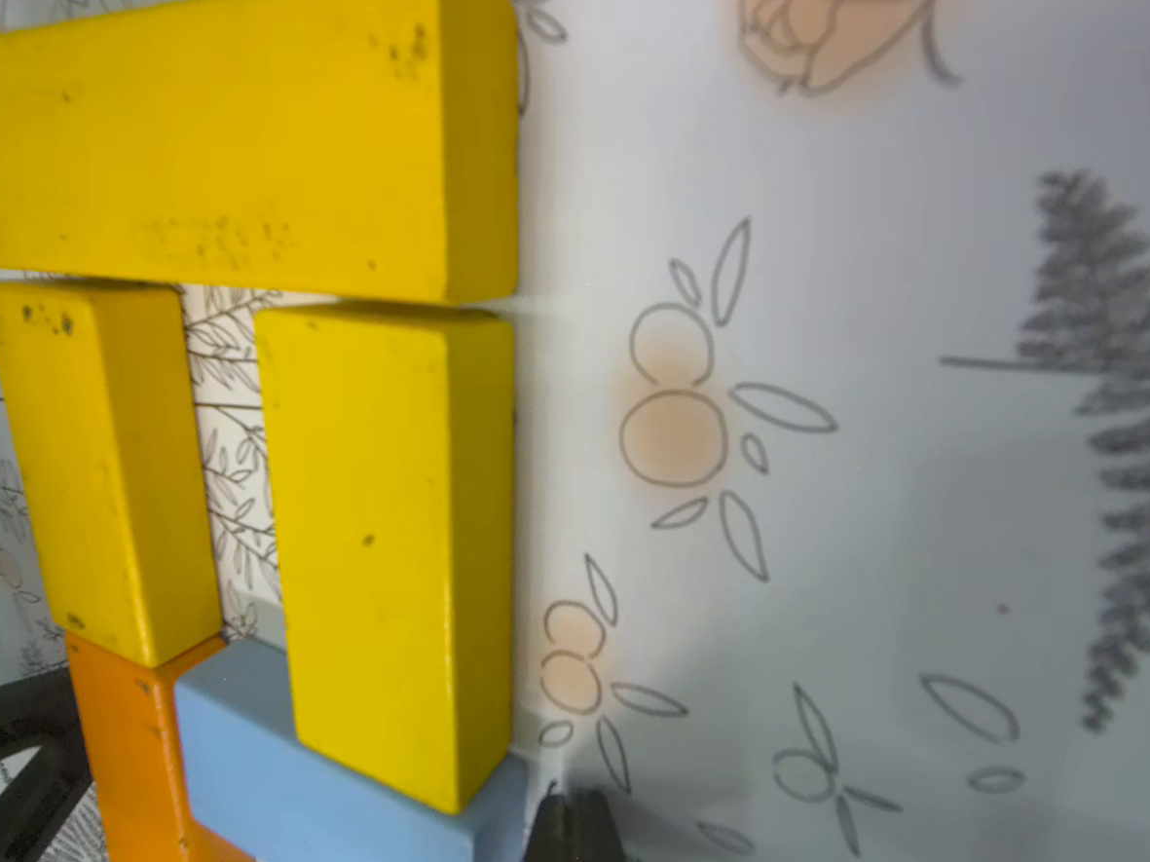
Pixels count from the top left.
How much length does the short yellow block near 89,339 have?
5.9 cm.

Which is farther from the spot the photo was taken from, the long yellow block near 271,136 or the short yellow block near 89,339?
The short yellow block.

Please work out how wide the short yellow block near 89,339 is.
3.2 cm.

